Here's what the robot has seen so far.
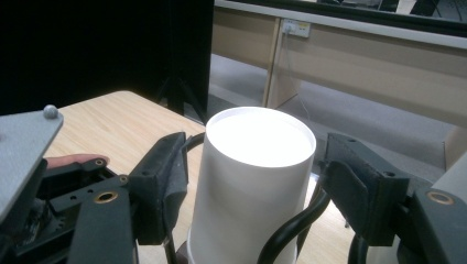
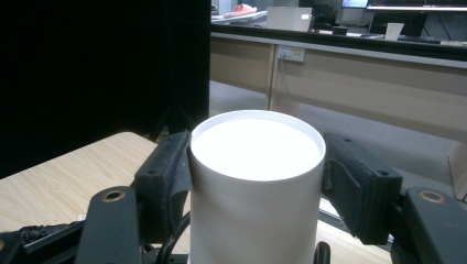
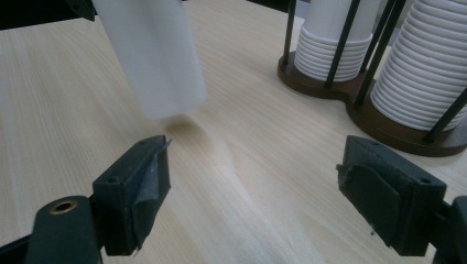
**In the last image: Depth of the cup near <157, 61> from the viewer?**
0.16 m.

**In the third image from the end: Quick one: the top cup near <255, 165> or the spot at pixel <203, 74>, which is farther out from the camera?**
The spot at pixel <203, 74>.

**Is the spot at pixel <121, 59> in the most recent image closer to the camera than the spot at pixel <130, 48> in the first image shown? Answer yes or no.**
Yes.

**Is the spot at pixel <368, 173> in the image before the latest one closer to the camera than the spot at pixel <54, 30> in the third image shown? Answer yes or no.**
Yes.

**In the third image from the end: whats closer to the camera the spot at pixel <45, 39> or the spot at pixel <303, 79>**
The spot at pixel <45, 39>.

